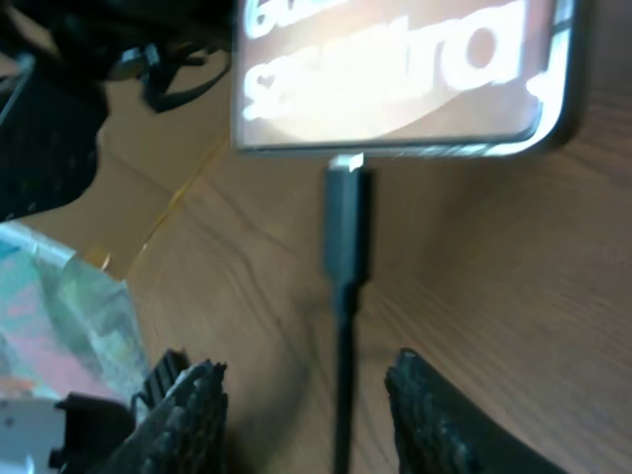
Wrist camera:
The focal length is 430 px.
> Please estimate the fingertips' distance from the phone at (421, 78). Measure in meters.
0.069 m
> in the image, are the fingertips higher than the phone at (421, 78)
no
